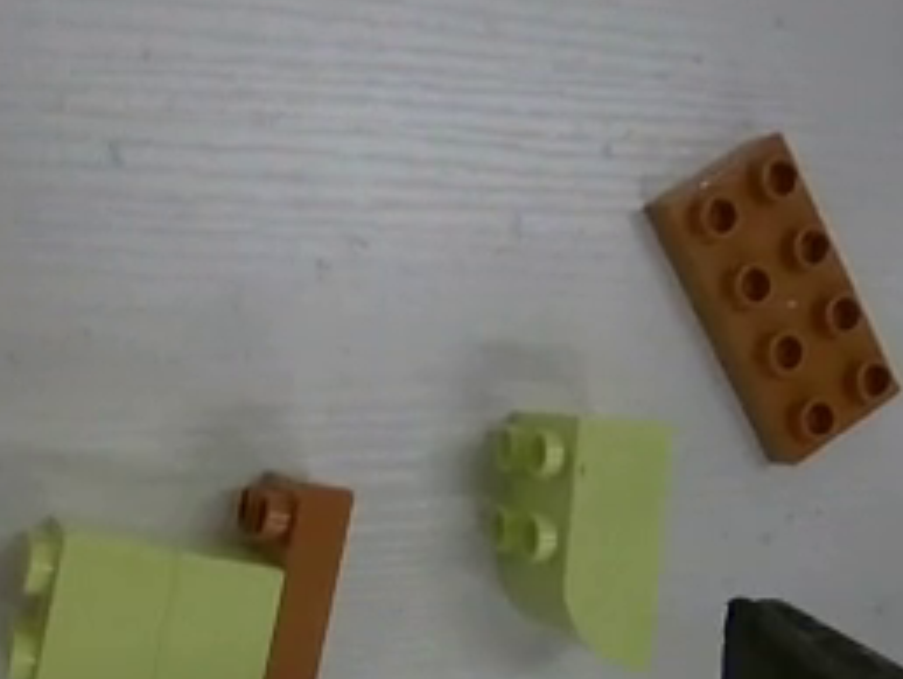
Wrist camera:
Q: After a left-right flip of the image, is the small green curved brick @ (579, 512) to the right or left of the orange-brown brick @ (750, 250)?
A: Right.
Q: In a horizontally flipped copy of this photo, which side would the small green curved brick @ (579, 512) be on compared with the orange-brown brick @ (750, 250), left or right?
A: Right.
